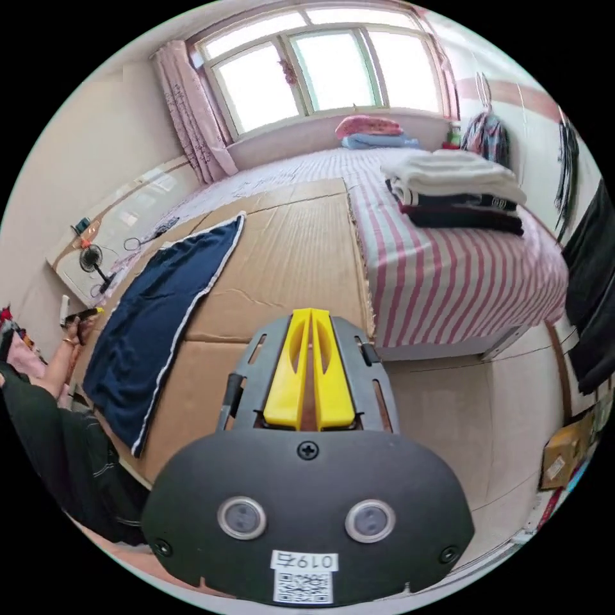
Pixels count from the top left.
real distance the point at 222,305 to the point at 191,299 (centimetres) ... 9.5
the point at 455,266 to the point at 250,312 straight line (centimetres) ... 39.3
the point at 265,401 observed depth (centimetres) ... 6.5
larger camera distance the point at 327,394 or the point at 191,299 ... point at 191,299
distance camera to the point at 222,305 (centimetres) ... 29.6
viewer distance to the point at 246,282 (centimetres) ... 31.7
spatial distance the point at 265,401 to the point at 246,282 (centimetres) ... 28.7
the point at 250,312 observed depth (centimetres) ... 27.0
